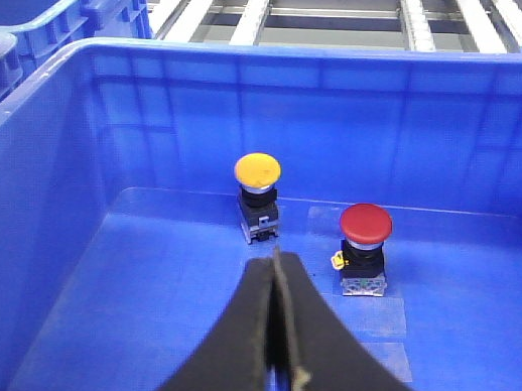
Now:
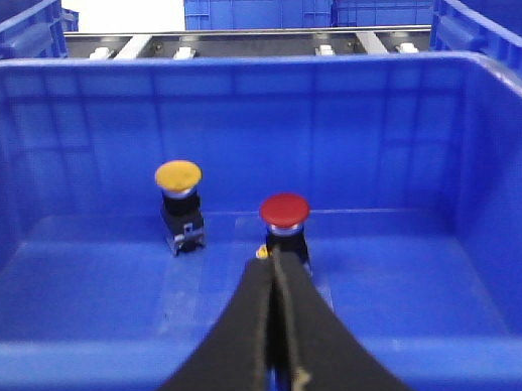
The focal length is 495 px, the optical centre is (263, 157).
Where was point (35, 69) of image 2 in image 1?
[122, 49]
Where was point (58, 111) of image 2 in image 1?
[144, 92]
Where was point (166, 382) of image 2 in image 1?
on the gripper
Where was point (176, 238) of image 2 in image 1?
[252, 228]
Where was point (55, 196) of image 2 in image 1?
[137, 169]
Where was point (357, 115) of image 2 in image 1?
[452, 118]
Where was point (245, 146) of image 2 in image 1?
[326, 139]
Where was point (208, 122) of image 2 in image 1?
[290, 114]
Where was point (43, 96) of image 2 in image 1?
[130, 77]
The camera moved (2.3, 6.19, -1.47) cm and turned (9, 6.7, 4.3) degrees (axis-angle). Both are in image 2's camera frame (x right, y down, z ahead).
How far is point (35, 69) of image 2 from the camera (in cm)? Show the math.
Match in image 1: (122, 49)
Lens distortion: small
Without the rotation = (122, 49) rotated by (-9, -6.7, -4.3) degrees = (55, 139)
Disparity in y = 139 - 69 = 70 px
Pixels from centre = 139 - 157 = -18 px
Depth = (focal length · move down - pixels from centre · move ahead) / disparity = (495 · 6.19 - (-18) · (-1.47)) / 70 = (3064.05 - 26.46) / 70 = 3037.59 / 70 = 43.4 cm
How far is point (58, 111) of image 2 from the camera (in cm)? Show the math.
Match in image 1: (144, 92)
Lens distortion: small
Without the rotation = (144, 92) rotated by (-9, -6.7, -4.3) degrees = (80, 181)
Disparity in y = 181 - 111 = 70 px
Pixels from centre = 181 - 157 = 24 px
Depth = (focal length · move down - pixels from centre · move ahead) / disparity = (495 · 6.19 - 24 · (-1.47)) / 70 = (3064.05 - (-35.28)) / 70 = 3099.33 / 70 = 44.3 cm
